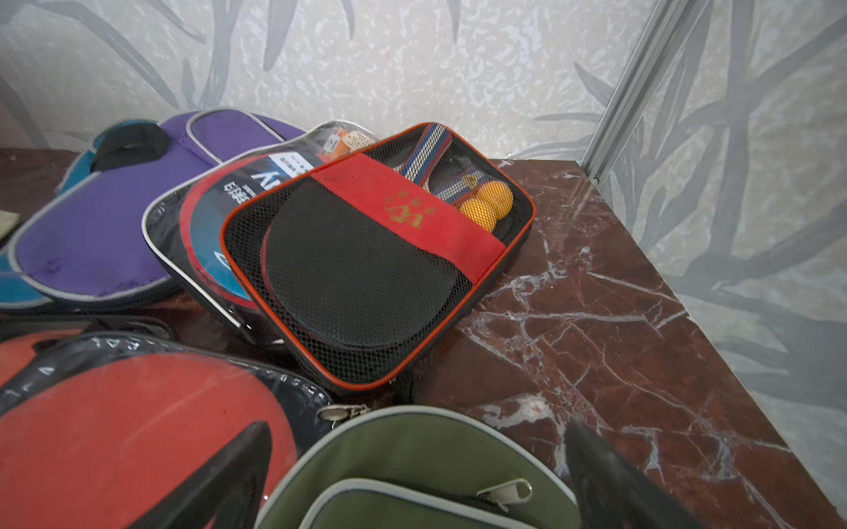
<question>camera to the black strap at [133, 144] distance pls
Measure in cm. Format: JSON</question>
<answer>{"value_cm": 27.8}</answer>
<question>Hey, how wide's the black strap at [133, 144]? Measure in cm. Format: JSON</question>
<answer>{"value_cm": 3.8}</answer>
